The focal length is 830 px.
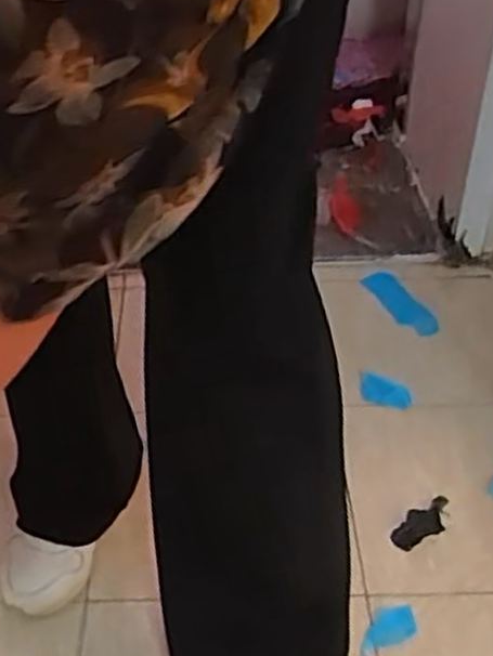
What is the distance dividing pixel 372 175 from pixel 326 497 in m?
1.100

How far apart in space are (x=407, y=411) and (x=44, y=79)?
933mm

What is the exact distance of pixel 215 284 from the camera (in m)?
0.577

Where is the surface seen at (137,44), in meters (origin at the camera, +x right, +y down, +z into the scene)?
(-0.028, -0.071, 0.215)

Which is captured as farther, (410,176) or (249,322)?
(410,176)

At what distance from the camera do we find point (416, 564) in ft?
2.983

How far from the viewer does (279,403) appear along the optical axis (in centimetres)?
56.9

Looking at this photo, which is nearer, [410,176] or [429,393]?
[429,393]

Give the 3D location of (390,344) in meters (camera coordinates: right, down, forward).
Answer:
(0.210, 0.027, 1.228)

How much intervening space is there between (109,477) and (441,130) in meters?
0.851

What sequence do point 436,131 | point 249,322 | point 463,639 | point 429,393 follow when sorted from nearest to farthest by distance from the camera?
point 249,322
point 463,639
point 429,393
point 436,131

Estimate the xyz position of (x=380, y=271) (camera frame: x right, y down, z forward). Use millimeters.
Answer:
(219, -91, 1385)

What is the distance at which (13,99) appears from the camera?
0.713 ft

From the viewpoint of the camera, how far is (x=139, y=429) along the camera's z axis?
3.192ft

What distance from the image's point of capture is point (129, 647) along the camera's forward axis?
826 millimetres

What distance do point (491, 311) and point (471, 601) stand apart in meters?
0.565

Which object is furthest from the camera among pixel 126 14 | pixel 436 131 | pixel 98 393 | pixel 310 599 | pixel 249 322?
pixel 436 131

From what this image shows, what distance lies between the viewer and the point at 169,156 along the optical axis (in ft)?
0.855

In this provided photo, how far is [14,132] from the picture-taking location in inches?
8.82

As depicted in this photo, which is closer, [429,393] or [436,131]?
[429,393]

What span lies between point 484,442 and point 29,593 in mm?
582

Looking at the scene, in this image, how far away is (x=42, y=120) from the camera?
0.223 meters

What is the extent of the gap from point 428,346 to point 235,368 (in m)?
0.703
